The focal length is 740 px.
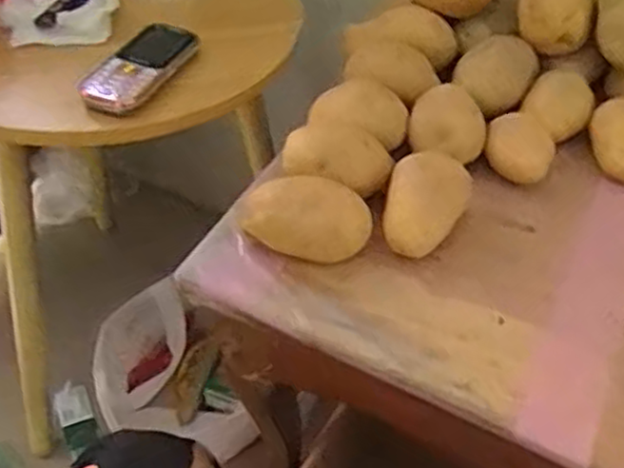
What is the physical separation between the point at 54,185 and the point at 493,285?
888 mm

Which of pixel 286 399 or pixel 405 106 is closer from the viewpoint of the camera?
pixel 405 106

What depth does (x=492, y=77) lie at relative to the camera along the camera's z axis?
631 mm

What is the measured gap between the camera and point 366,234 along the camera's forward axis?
1.691ft

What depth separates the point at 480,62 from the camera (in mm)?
635

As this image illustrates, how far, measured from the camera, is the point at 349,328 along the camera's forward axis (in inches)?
19.29

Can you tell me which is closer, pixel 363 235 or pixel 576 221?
pixel 363 235

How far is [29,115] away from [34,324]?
70.5cm

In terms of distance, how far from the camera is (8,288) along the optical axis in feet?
3.73

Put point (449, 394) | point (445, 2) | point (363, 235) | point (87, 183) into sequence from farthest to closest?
point (87, 183)
point (445, 2)
point (363, 235)
point (449, 394)

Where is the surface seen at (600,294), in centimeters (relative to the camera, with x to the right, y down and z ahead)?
(20.5, 4.3, 52.3)

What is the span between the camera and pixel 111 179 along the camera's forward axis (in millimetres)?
1259

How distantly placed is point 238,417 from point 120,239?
469 millimetres

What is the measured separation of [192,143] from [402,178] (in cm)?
70.8

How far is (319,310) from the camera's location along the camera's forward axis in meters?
0.50

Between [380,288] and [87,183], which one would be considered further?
[87,183]

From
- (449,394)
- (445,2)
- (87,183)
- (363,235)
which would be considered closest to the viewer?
(449,394)

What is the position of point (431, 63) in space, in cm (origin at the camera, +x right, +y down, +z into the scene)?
(10.5, -15.0, 64.7)

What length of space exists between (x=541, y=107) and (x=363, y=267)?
22.4 centimetres

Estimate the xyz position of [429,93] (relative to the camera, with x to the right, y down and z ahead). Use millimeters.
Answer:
(98, -117, 614)

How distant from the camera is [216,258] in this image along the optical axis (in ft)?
1.75

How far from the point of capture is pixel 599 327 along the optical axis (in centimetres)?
50.0

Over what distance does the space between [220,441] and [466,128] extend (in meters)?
0.52
